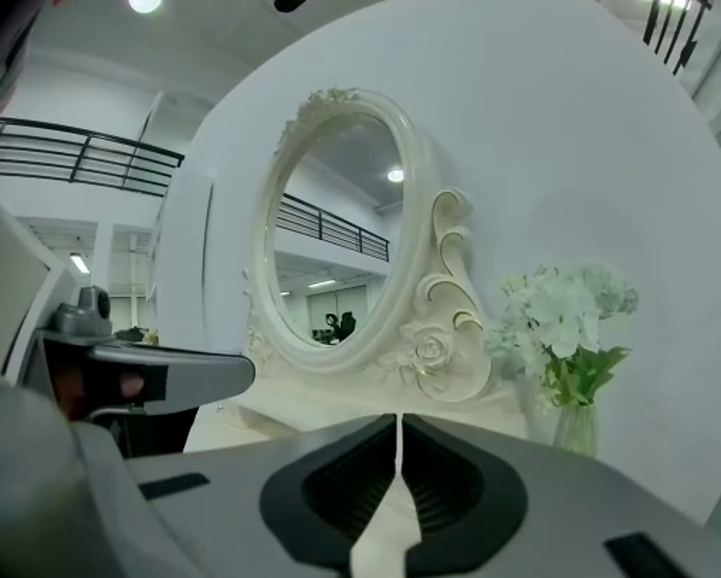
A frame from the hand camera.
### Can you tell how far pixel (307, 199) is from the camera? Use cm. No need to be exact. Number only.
57

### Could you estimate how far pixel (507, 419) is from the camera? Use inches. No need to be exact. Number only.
8

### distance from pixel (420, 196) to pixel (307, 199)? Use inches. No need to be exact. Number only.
15

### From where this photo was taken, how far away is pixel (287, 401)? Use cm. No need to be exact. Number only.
40

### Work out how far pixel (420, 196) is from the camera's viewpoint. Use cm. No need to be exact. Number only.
30

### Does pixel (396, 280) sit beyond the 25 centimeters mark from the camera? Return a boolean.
True

